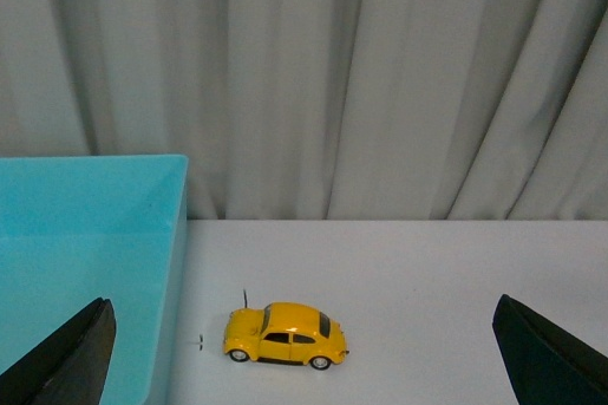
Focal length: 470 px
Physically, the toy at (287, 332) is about 10.2 cm in length.
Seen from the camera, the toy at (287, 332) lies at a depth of 38.9 cm.
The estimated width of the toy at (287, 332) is 5.0 cm.
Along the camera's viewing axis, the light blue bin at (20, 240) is 54.4 cm out.
